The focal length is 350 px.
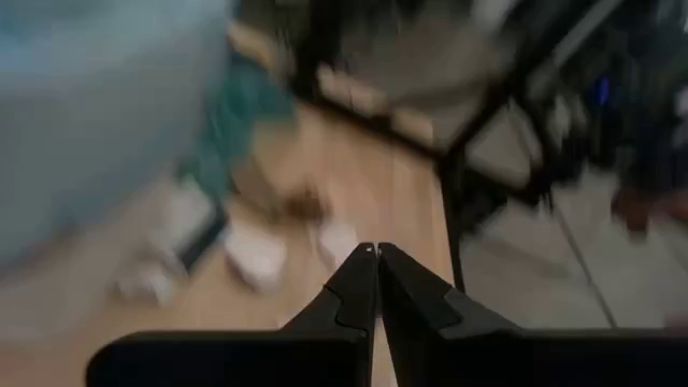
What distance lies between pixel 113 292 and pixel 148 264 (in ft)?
0.137

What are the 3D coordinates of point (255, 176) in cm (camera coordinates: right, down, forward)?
(-13.2, -2.9, 50.4)

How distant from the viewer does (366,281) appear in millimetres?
77

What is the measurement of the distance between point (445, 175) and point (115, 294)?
63.6cm

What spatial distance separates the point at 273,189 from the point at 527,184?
2.053 feet

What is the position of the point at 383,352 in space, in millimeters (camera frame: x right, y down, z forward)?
(45, 188, 421)

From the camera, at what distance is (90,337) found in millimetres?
304

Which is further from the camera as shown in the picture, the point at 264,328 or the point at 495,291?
the point at 495,291

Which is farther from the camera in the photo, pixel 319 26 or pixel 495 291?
pixel 495 291

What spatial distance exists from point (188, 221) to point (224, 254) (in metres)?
0.055

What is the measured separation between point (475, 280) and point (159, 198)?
1760 mm

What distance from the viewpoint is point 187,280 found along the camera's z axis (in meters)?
0.375

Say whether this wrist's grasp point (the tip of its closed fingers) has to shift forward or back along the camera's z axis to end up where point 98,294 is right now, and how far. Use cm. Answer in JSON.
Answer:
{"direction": "forward", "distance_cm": 21.8}

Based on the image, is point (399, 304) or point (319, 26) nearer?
point (399, 304)

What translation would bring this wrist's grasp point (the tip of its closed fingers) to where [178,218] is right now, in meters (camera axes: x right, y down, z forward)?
(-0.200, 0.006, 0.284)

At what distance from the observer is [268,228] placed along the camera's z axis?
1.531ft

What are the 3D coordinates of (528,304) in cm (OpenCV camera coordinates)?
(100.2, 59.3, 190.3)

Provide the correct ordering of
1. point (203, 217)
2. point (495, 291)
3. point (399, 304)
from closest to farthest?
point (399, 304)
point (203, 217)
point (495, 291)

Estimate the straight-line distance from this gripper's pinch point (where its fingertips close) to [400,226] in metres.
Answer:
0.489

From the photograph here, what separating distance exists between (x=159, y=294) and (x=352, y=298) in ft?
1.141

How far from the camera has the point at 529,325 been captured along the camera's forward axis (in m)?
1.800

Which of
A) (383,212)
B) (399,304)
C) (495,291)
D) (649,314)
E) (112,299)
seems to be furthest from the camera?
(649,314)

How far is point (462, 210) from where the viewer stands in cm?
86.0

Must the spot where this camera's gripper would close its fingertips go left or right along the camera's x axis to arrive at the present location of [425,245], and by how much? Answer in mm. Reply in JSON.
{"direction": "right", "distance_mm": 123}

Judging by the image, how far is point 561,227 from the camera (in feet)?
8.679

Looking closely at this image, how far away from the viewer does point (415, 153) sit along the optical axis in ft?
2.540

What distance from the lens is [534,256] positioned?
2.234 m
